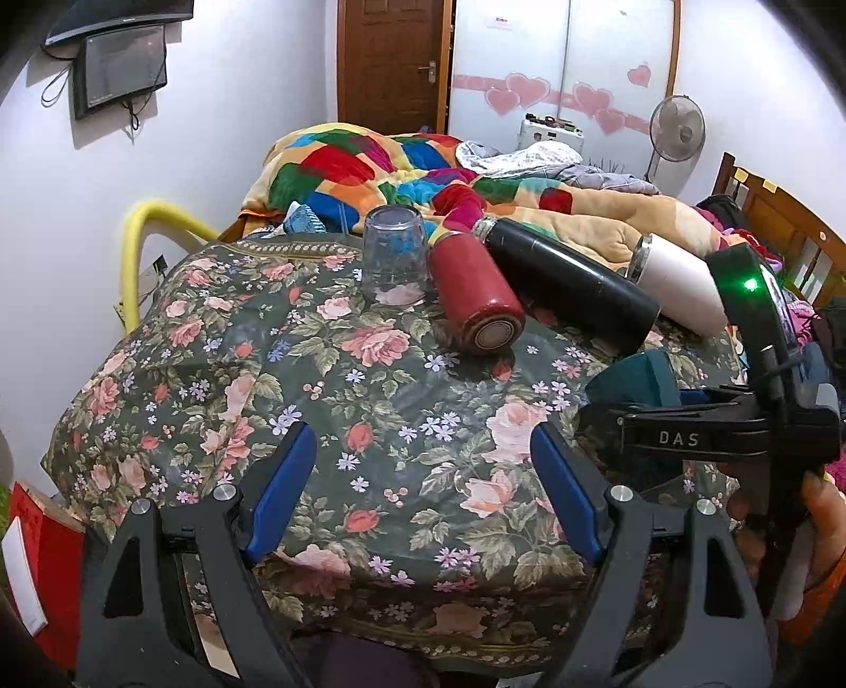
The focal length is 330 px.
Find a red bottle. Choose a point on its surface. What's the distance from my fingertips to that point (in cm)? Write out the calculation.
Where the fingertips would meet: pixel (423, 425), depth ≈ 13.1 cm
Red bottle: pixel (486, 314), depth ≈ 23.7 cm
Forward = object depth - fingertip depth = 23.7 - 13.1 = 10.6 cm
Right of the fingertips ≈ 4.6 cm
Down from the fingertips ≈ -5.5 cm
Total distance = √(forward² + right² + down²) = √(10.6² + 4.6² + (-5.5)²) = 12.8 cm
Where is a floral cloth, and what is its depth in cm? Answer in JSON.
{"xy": [424, 538], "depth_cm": 17.6}
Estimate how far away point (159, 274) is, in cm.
97.6
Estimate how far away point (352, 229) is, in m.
0.575
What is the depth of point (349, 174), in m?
0.643
